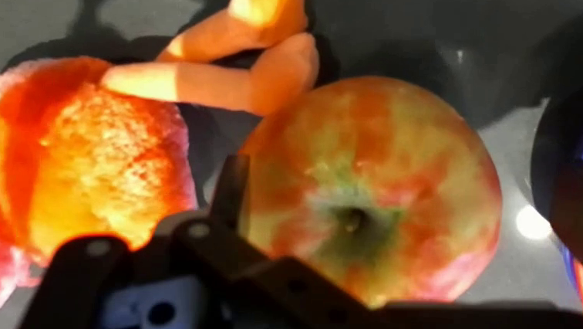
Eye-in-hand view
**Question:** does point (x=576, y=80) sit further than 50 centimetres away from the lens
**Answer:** No.

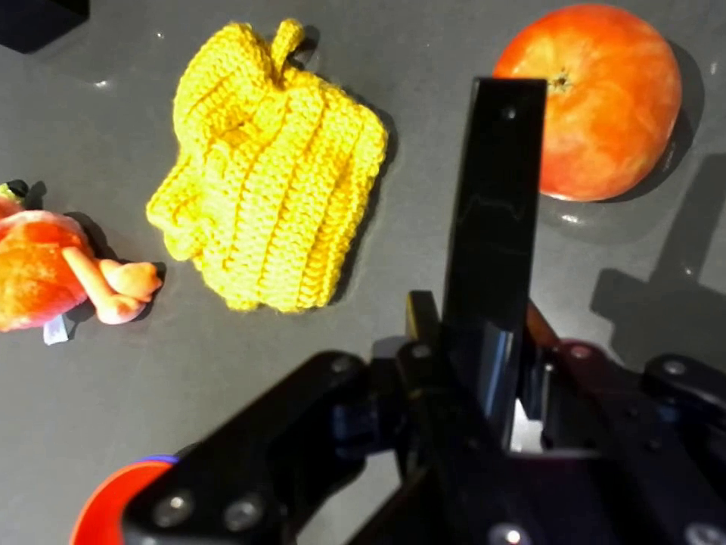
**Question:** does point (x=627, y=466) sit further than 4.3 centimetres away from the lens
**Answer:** Yes.

